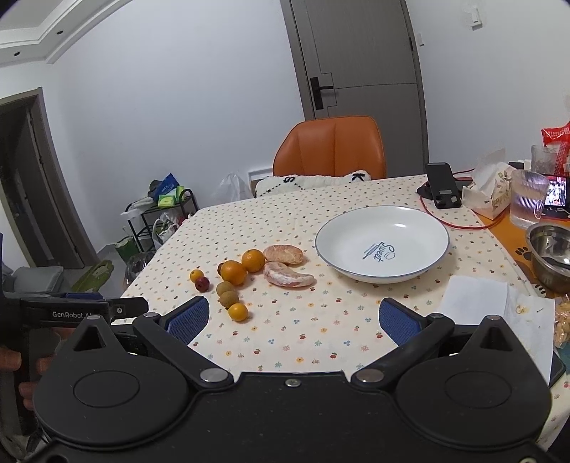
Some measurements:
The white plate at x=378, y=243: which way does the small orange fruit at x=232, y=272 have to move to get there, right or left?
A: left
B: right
B
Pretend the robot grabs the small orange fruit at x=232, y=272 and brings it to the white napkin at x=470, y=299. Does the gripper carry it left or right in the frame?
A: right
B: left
A
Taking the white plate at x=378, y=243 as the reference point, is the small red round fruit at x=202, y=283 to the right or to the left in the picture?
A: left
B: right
A
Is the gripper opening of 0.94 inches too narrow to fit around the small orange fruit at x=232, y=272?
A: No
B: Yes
B
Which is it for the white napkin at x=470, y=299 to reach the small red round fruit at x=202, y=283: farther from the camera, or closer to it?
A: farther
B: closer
A
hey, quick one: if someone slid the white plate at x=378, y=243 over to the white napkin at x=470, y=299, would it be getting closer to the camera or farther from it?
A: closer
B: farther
A
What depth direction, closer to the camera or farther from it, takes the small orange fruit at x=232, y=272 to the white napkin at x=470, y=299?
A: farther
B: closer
B
